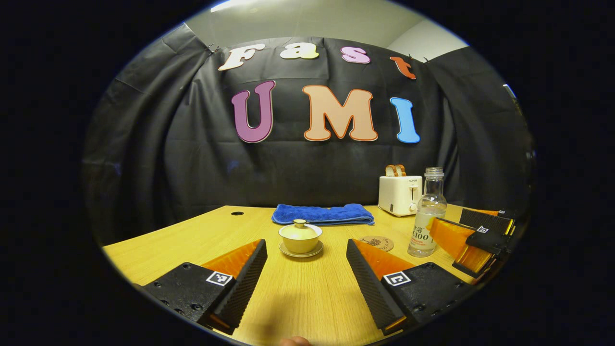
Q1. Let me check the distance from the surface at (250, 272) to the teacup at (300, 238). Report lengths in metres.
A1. Around 0.167 m, point to point.

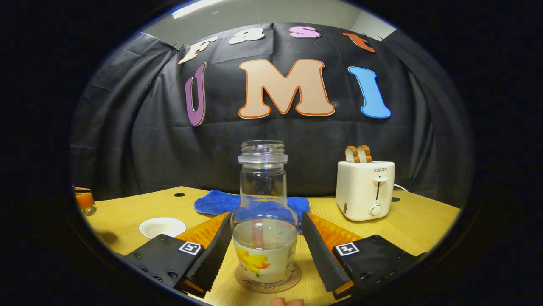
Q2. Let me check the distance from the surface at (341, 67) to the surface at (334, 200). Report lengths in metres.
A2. Around 0.660 m, point to point.

